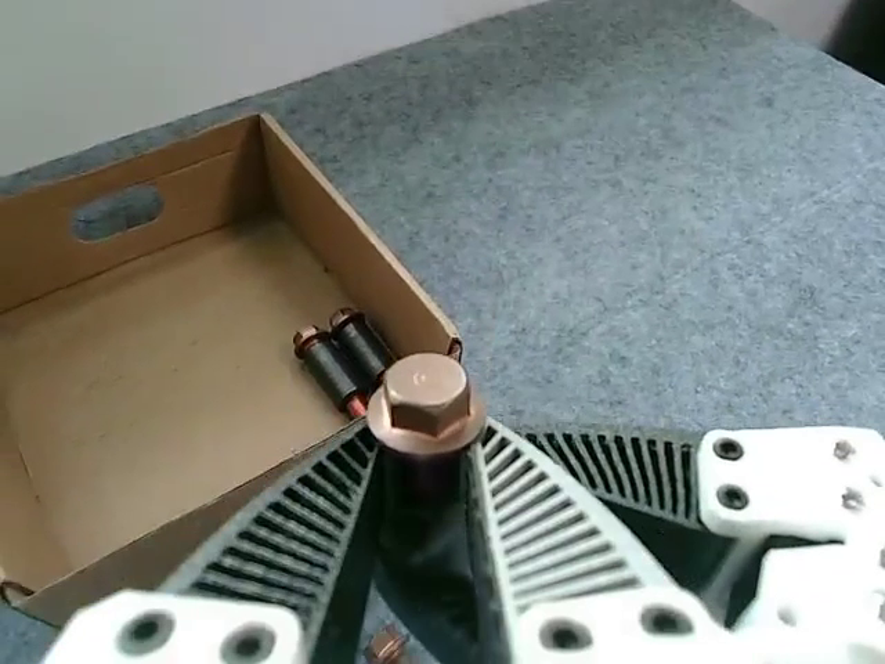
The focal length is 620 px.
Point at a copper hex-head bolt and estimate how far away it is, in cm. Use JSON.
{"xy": [421, 399], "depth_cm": 11.0}
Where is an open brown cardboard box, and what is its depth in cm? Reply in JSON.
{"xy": [349, 233], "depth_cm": 31.0}
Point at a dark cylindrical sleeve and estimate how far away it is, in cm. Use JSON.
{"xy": [415, 513], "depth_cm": 11.9}
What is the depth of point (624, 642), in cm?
7.2
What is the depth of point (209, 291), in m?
0.35
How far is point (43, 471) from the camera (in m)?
0.28
